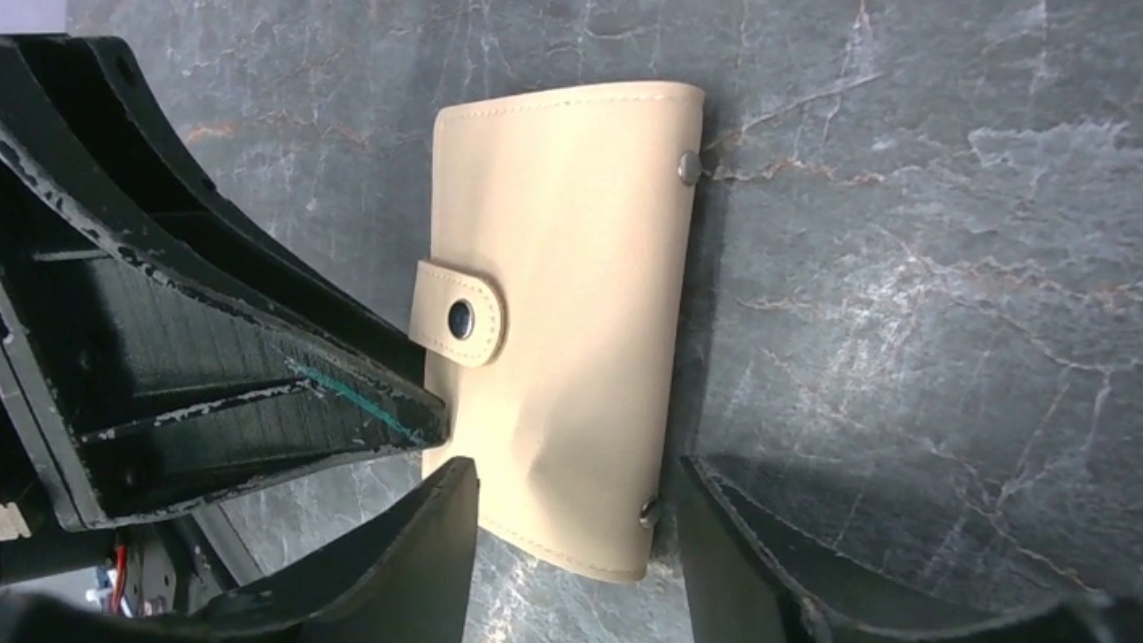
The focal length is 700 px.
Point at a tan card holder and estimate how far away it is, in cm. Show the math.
Pixel: (569, 162)
Endpoints: (518, 545), (574, 88)
Size in the image = sqrt((574 - 518)**2 + (545 - 88)**2) = 460 px
Actual size ~ 10.2 cm
Distance = focal length * actual size / size in the image = 700 * 10.2 / 460 = 15.5 cm
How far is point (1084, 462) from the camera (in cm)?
10.6
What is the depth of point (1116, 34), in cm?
10.0
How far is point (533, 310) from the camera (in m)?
0.16
